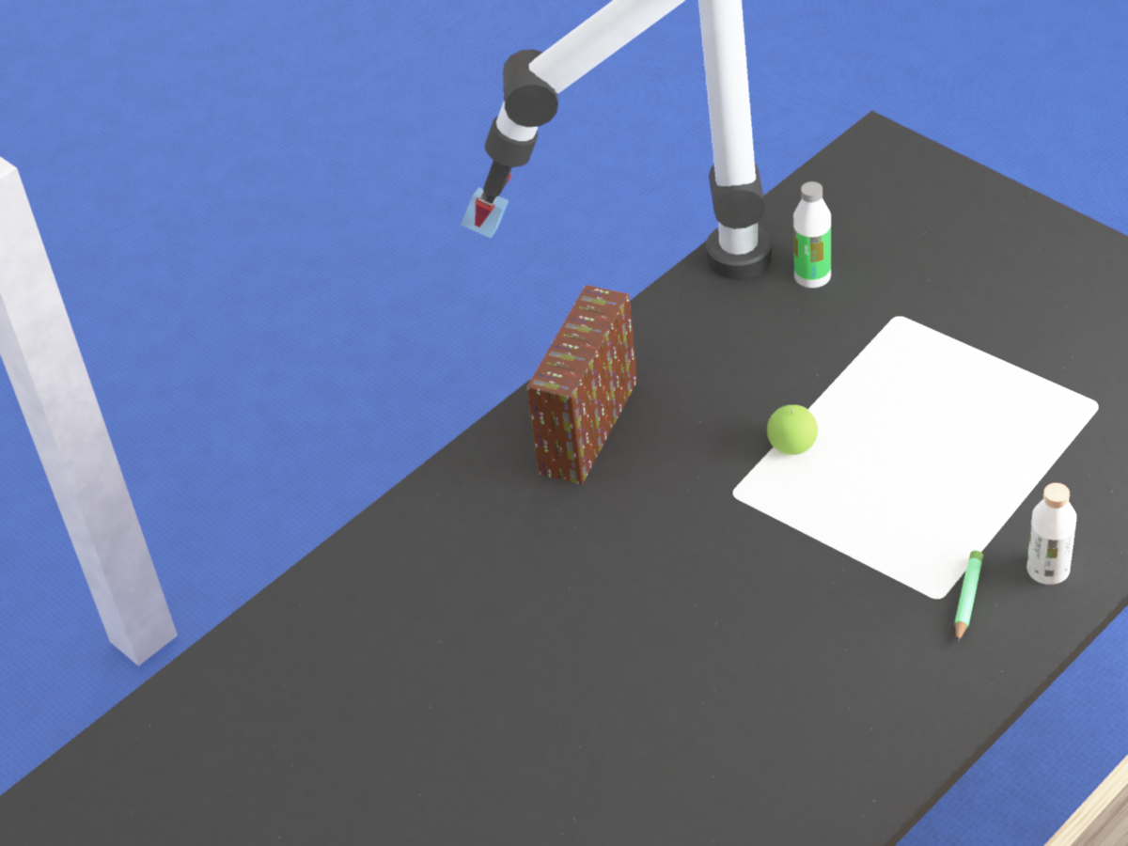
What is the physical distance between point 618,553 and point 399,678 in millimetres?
335

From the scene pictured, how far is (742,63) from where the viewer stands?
2970mm

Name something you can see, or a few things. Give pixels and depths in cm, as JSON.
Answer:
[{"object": "bottle", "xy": [1052, 536], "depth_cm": 271.5}, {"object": "box", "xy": [582, 383], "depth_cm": 287.2}]

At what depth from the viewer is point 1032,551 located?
2.76 meters

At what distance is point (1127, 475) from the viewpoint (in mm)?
2896

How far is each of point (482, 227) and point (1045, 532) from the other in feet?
3.04

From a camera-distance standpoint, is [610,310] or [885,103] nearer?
[610,310]

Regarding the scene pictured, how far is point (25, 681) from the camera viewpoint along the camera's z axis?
13.102 ft

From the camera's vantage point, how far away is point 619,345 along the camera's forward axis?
9.787 ft

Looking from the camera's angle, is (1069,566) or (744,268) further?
(744,268)

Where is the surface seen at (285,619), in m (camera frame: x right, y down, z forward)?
(-0.361, 0.255, 2.849)

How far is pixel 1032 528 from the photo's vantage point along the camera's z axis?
273.7 centimetres

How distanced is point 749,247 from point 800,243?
0.09m

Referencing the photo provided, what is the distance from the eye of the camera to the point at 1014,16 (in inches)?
200.67

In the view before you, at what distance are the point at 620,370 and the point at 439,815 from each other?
0.70 m

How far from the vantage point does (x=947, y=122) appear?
485.4cm

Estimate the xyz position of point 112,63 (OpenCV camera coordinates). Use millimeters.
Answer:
(-1082, -862, 5275)

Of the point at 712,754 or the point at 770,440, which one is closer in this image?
the point at 712,754
